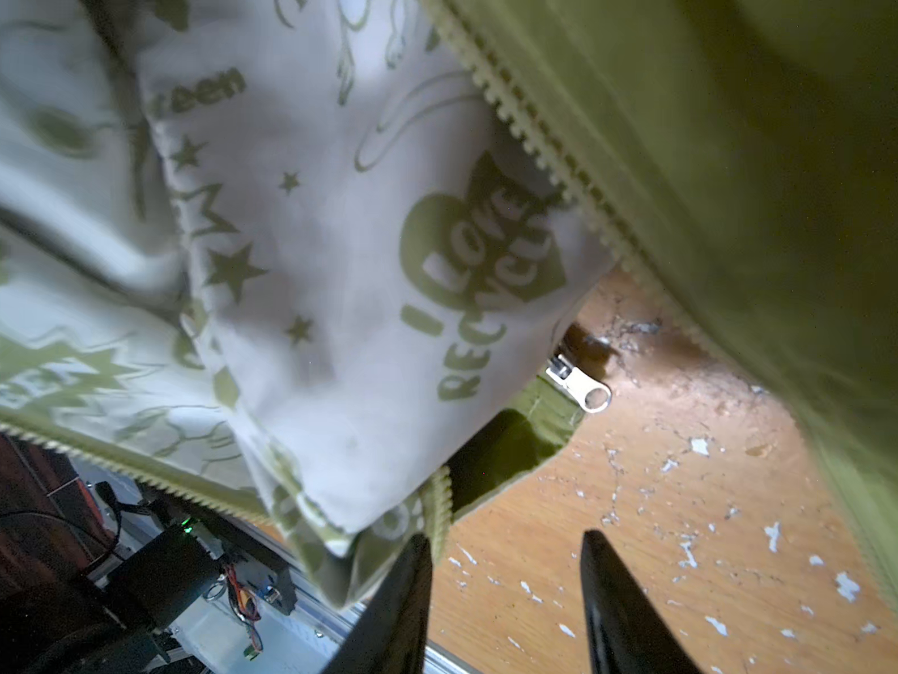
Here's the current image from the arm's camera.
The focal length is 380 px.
- Cutting a strip off one side of this photo to lose the zipper teeth at pixel x=66, y=449 but keep the metal zipper slider at pixel x=590, y=393, which side should I cut, right or left?
= left
- If this picture were rotated 180 degrees, would the zipper teeth at pixel x=66, y=449 end up to the right or left of the metal zipper slider at pixel x=590, y=393?
= right
